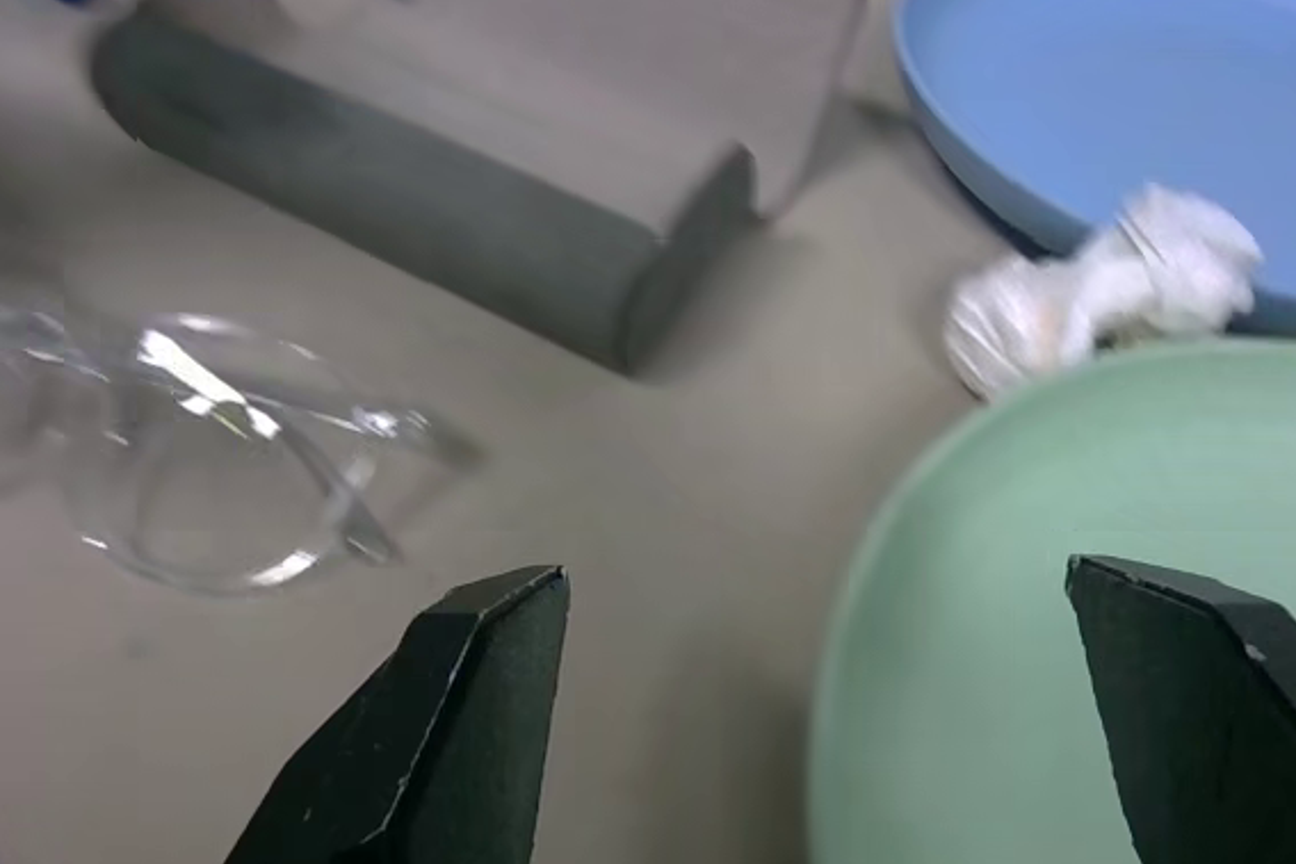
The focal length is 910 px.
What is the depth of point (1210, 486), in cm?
17.6
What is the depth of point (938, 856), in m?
0.133
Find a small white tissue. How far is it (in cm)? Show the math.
Location: (1169, 272)
Opposite edges: (945, 329), (1251, 239)
Size in the image = √((1251 - 945)² + (329 - 239)²) = 319 px
True size ≈ 5.9 cm
Distance = focal length · true size / size in the image = 910 · 5.9 / 319 = 16.8 cm
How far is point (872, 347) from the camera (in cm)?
19.6
